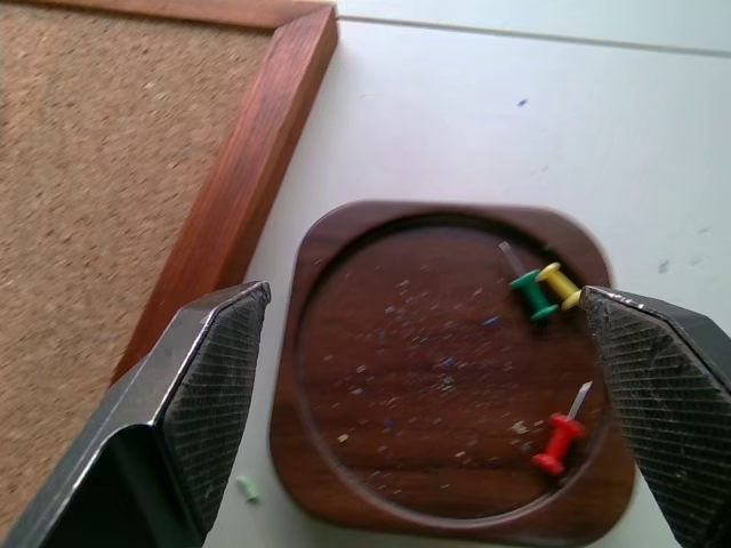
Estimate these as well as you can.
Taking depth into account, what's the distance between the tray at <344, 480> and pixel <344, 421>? 14 mm
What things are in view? Cork board, wooden tray, three pushpins, gripper fingers
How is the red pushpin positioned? Lying on its side
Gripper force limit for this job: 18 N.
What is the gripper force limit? The gripper force limit is 18 N.
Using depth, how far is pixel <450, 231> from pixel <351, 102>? 60 mm
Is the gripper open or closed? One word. Open
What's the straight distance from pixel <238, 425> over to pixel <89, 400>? 67 mm
